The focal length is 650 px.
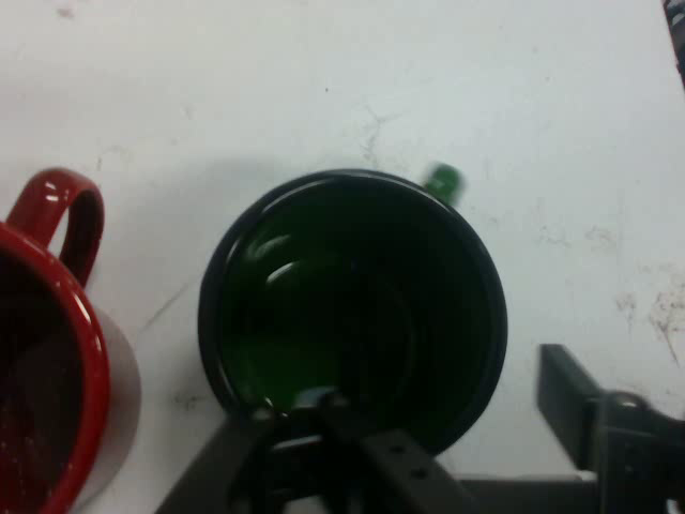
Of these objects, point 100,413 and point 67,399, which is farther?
point 67,399

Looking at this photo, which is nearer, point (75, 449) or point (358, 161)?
point (75, 449)

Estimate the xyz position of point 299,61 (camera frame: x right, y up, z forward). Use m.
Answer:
(-0.019, 0.084, 0.281)

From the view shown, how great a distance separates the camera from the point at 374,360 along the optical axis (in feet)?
0.768

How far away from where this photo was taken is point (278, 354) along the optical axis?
0.233 m

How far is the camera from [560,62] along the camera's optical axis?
0.981 ft

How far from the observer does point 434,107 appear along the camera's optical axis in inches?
11.22

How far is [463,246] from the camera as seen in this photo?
0.669ft

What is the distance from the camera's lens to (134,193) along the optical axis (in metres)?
0.258

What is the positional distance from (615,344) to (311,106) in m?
0.162

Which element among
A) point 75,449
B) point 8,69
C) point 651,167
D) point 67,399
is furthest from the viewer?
point 651,167

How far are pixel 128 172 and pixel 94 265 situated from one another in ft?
0.129

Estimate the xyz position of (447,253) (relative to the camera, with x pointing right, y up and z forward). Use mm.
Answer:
(34, 1, 210)

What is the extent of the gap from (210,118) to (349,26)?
7.6 centimetres

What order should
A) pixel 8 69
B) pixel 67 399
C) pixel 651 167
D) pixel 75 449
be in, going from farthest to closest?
pixel 651 167
pixel 8 69
pixel 67 399
pixel 75 449

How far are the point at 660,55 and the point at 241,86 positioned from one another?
19.7 centimetres

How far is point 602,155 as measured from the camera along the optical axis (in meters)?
0.291

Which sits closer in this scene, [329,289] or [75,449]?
[75,449]

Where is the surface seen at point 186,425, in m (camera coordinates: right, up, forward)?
(-0.058, -0.063, 0.240)

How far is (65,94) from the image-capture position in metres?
0.263

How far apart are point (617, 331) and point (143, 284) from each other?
0.194 meters

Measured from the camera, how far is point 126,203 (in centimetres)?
25.6

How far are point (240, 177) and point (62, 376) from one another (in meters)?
0.101
